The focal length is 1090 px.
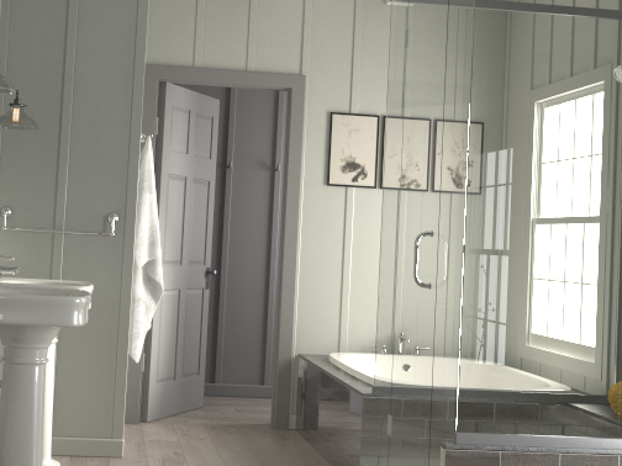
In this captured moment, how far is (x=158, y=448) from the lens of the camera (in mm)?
5901

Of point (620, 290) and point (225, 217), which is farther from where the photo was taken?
point (225, 217)

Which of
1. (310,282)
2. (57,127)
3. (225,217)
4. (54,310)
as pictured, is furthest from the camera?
(225,217)

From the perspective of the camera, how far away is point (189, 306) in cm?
715

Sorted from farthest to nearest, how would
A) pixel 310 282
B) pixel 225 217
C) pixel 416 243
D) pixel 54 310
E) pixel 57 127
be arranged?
pixel 225 217 > pixel 310 282 > pixel 57 127 > pixel 416 243 > pixel 54 310

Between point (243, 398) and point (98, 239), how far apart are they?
2732 mm

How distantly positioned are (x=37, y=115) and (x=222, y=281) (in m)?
2.79

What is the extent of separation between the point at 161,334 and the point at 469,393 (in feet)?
10.4

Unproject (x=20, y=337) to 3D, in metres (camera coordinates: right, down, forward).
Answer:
(-1.10, 0.40, 4.09)

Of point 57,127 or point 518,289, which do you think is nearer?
point 518,289

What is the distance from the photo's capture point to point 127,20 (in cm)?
560

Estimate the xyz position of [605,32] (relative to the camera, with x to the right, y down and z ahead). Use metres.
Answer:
(1.08, -0.74, 4.10)

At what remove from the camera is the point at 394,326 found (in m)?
4.86

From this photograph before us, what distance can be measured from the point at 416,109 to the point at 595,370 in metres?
1.32

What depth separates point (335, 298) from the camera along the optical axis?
6.85 m

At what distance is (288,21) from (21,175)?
2.13 metres

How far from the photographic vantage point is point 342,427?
553 cm

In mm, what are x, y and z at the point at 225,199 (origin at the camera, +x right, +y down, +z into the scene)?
(-634, -250, 8010)

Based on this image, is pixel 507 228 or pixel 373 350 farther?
pixel 373 350

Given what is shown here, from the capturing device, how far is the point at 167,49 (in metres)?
6.65

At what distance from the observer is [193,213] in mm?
7141

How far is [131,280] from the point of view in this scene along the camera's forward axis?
18.4ft

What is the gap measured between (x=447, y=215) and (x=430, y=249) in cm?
24
